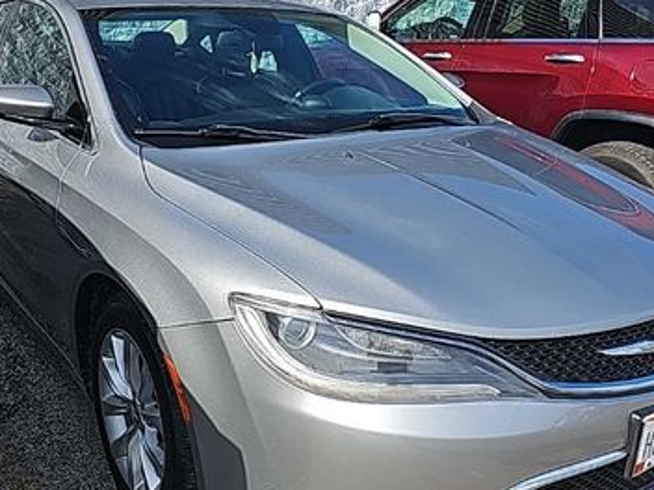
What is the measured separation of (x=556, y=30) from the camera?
4984 mm

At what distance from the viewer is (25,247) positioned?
3.17 metres

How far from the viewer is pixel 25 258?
318cm

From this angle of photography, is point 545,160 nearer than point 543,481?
No

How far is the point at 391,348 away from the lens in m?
1.97

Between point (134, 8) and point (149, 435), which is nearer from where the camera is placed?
point (149, 435)

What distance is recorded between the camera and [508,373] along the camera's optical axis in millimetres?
1984

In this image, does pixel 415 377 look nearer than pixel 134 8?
Yes

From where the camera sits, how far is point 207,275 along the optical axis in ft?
7.01

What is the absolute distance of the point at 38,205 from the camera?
300cm

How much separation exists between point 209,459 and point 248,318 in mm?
381

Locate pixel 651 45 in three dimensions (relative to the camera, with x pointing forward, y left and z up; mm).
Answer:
(4452, -1672, 1030)

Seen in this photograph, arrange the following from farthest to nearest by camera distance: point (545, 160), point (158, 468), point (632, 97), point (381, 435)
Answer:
point (632, 97)
point (545, 160)
point (158, 468)
point (381, 435)

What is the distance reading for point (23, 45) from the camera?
11.7 ft

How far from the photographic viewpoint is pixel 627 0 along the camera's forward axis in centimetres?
467

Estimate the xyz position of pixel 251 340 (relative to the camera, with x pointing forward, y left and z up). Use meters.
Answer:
(2.02, 0.17, -0.22)

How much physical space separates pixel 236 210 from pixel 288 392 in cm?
58

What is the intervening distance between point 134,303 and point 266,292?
1.61 ft

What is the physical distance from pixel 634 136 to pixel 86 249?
3101mm

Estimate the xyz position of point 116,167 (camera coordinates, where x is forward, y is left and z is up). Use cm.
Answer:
(264, 64, 23)

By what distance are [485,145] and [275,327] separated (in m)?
1.43

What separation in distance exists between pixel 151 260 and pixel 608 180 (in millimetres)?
1641

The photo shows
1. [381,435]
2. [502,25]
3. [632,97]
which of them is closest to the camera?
[381,435]
